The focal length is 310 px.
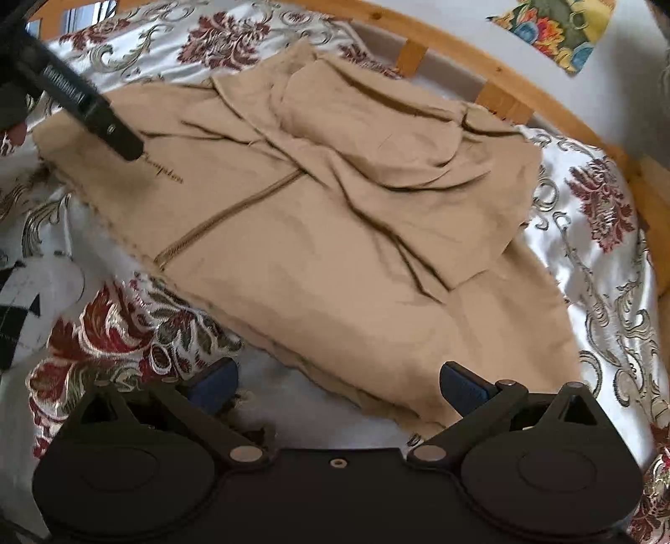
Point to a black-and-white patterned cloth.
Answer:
[16, 317]

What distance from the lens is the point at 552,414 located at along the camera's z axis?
6.3 cm

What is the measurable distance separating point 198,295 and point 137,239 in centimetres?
6.5

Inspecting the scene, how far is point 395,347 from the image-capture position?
0.638ft

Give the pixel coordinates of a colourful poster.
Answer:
[561, 29]

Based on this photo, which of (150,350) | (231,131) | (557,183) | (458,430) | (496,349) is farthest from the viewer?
(557,183)

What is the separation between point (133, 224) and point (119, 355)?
0.093 metres

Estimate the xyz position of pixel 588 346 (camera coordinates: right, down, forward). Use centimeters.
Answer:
(20.8, 4.8, 19.5)

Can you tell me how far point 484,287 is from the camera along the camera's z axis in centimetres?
25.7

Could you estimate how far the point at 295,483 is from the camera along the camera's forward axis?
48 mm

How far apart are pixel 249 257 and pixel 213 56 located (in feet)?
1.477

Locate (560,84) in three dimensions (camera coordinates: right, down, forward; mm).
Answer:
(493, -456, 447)

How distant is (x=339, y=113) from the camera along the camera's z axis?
0.333 m

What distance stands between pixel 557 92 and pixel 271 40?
0.616 m

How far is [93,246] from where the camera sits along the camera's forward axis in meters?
0.159

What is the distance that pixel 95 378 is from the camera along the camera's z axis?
126 mm

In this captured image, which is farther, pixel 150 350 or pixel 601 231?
pixel 601 231

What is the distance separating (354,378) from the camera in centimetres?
15.8

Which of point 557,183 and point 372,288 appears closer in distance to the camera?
point 372,288
